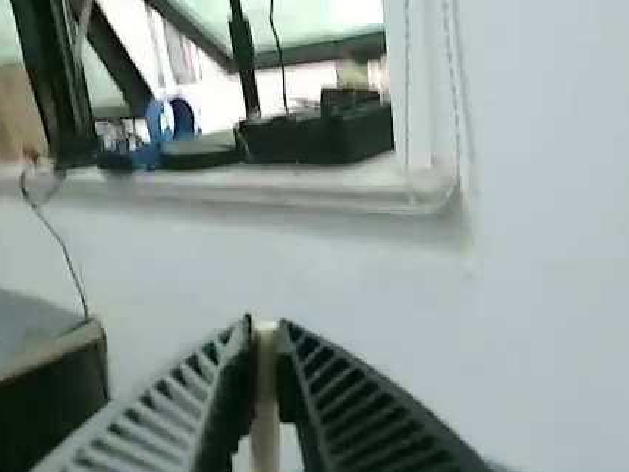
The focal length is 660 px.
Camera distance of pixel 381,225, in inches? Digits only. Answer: 24.9
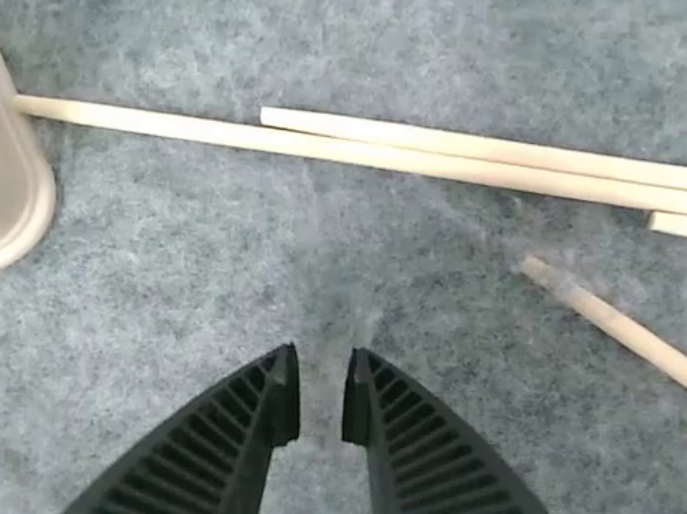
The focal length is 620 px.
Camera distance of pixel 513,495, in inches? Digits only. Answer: 3.2
